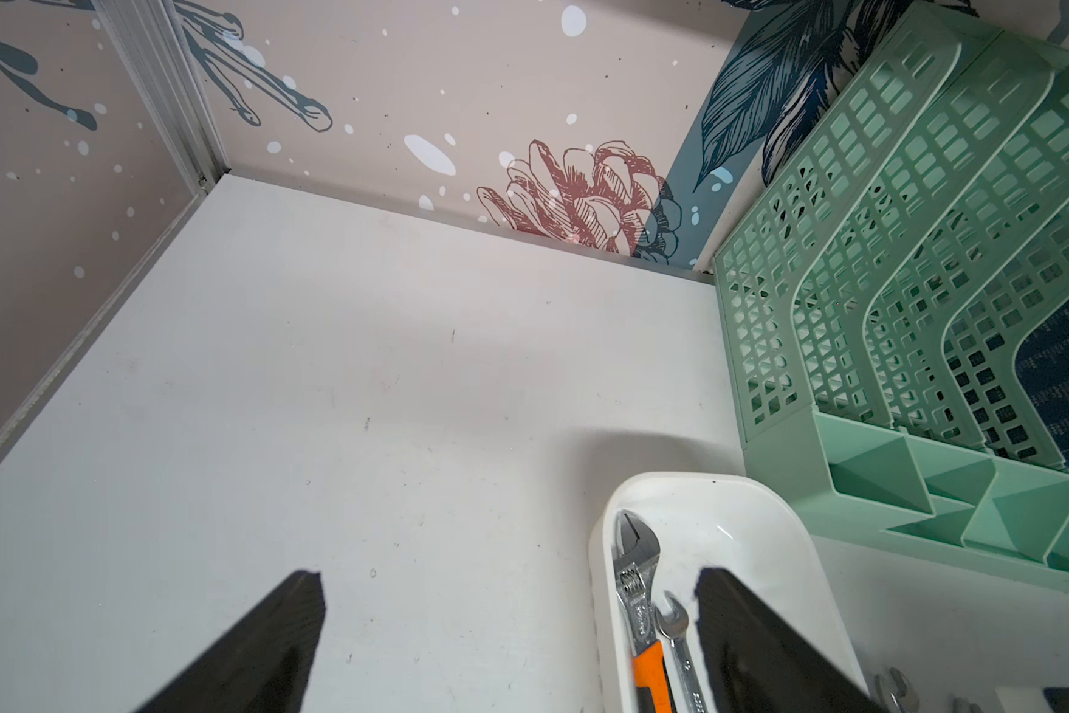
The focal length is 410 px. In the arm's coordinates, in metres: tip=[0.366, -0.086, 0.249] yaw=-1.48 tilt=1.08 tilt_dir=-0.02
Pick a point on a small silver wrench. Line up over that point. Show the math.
Small silver wrench: at (674, 625)
Spot straight below the gripper: (446, 629)
Error right in the image ≈ 0.174 m
Error up in the image ≈ 0.002 m
Image right, in the arm's axes = (cos(yaw), sin(yaw)) = (cos(-1.48), sin(-1.48)) = (0.091, -0.996)
Image up, in the arm's axes = (-sin(yaw), cos(yaw)) = (0.996, 0.091)
Move = error right × image right + error up × image up = 0.174 × (0.091, -0.996) + 0.002 × (0.996, 0.091) = (0.018, -0.173) m
Goal = tip + move = (0.366, -0.086) + (0.018, -0.173) = (0.384, -0.259) m
Length of the move = √(0.018² + (-0.173)²) = 0.174 m
Lined up before the move (within 0.02 m)? 0.174 ≥ 0.02, so no
